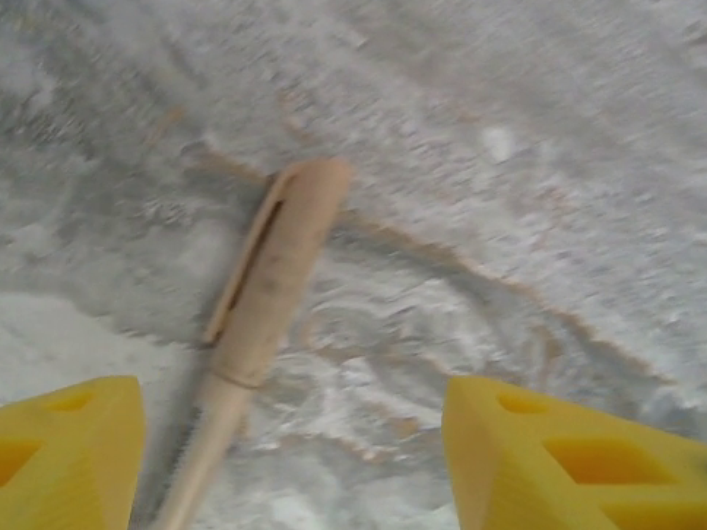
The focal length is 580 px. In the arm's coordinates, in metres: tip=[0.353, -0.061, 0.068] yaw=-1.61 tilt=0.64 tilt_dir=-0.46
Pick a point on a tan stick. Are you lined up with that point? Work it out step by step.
Tan stick: at (263, 294)
Where the gripper would land if lowered vertically: (241, 366)
Error right in the image ≈ 0.006 m
Error up in the image ≈ 0.016 m
Image right, in the arm's axes = (cos(yaw), sin(yaw)) = (cos(-1.61), sin(-1.61)) = (-0.039, -0.999)
Image up, in the arm's axes = (-sin(yaw), cos(yaw)) = (0.999, -0.039)
Move = error right · image right + error up · image up = 0.006 · (-0.039, -0.999) + 0.016 · (0.999, -0.039) = (0.016, -0.007) m
New position = tip + move = (0.353, -0.061) + (0.016, -0.007) = (0.369, -0.068) m
Length of the move = √(0.016² + (-0.007)²) = 0.017 m
Lined up (within 0.02 m)? 0.017 < 0.02, so yes
